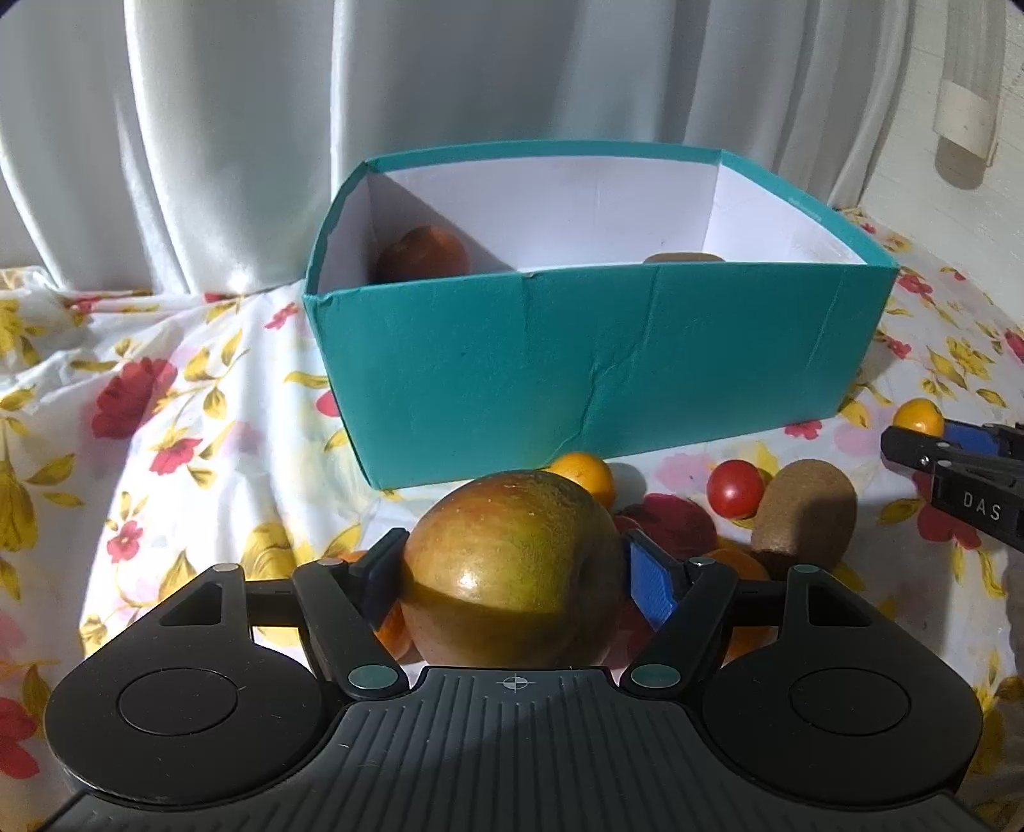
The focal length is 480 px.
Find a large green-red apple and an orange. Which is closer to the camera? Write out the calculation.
Large green-red apple: at (513, 570), depth ~ 10.3 cm
Orange: at (919, 414), depth ~ 18.3 cm
Compare the depths: 10.3 < 18.3
Answer: large green-red apple
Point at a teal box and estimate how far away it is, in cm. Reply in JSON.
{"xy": [570, 345], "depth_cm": 18.2}
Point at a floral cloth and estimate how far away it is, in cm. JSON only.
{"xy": [172, 437], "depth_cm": 25.7}
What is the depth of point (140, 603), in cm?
17.8
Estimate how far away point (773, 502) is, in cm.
18.5
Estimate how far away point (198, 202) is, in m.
0.29
